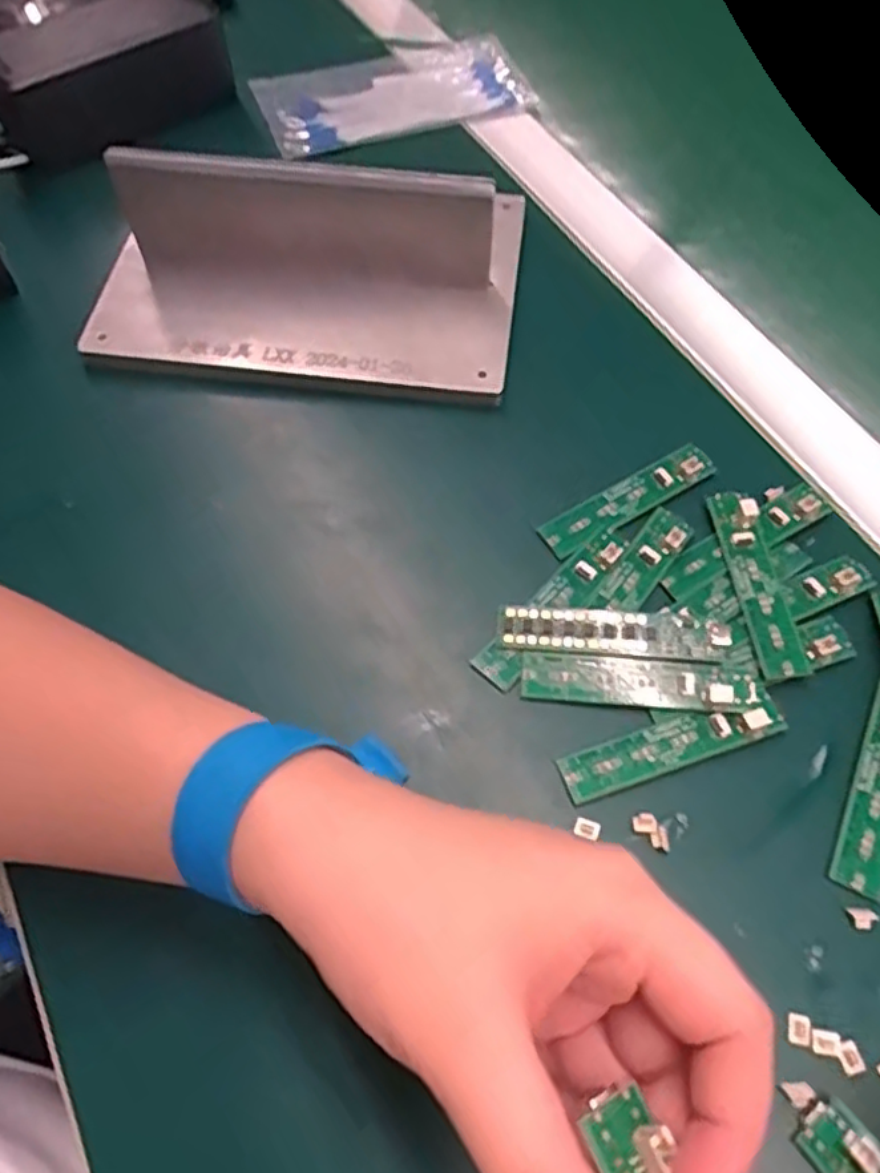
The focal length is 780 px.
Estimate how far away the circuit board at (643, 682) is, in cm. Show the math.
Edges: (522, 674), (766, 693)
Real size ~ 9.0 cm
Size in pixels = sqrt((766 - 522)**2 + (693 - 674)**2) = 245 px
Distance from the camera = focal length * real size / size in pixels = 780 * 9.0 / 245 = 28.7 cm
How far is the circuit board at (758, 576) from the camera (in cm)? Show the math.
Edges: (728, 491), (788, 681)
Real size ~ 7.8 cm
Size in pixels = sqrt((788 - 728)**2 + (681 - 491)**2) = 199 px
Distance from the camera = focal length * real size / size in pixels = 780 * 7.8 / 199 = 30.6 cm
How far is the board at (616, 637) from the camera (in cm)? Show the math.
Edges: (500, 624), (730, 640)
Real size ~ 8.7 cm
Size in pixels = sqrt((730 - 500)**2 + (640 - 624)**2) = 231 px
Distance from the camera = focal length * real size / size in pixels = 780 * 8.7 / 231 = 29.4 cm
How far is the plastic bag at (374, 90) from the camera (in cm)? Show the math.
Edges: (266, 123), (521, 75)
Real size ~ 15.5 cm
Size in pixels = sqrt((521 - 266)**2 + (123 - 75)**2) = 259 px
Distance from the camera = focal length * real size / size in pixels = 780 * 15.5 / 259 = 46.7 cm
